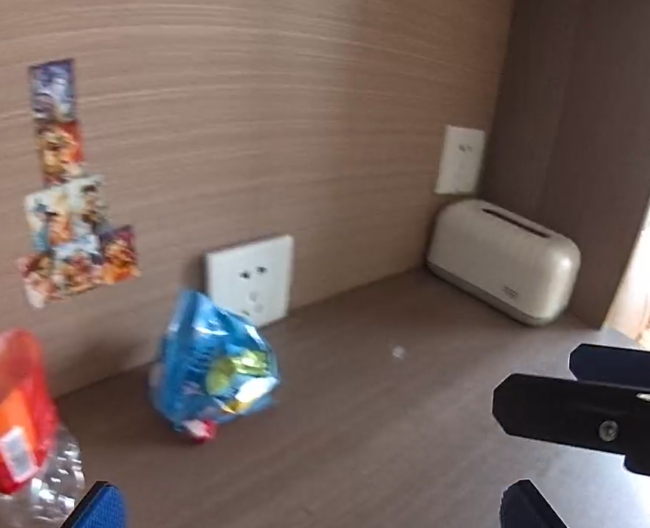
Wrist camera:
<question>What is the depth value of the surface at 365,420? Tell me briefly.</question>
<answer>About 0.326 m from the camera.</answer>
<question>What is the depth value of the surface at 191,61? Tell me briefly.</question>
<answer>About 0.289 m from the camera.</answer>
<question>What is the depth value of the surface at 467,185? Tell me briefly.</question>
<answer>About 0.578 m from the camera.</answer>
